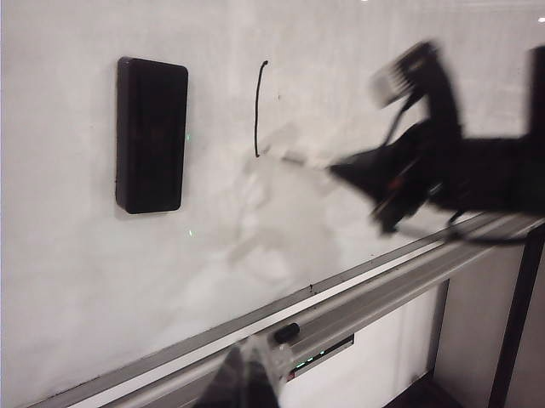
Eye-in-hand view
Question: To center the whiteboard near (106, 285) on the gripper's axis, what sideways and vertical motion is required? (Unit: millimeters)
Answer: Left by 153 mm, then down by 160 mm.

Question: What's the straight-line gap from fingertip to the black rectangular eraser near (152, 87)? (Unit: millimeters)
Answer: 267 mm.

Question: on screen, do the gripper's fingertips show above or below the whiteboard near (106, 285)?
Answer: Below.

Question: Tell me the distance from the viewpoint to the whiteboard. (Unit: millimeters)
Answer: 359 mm.

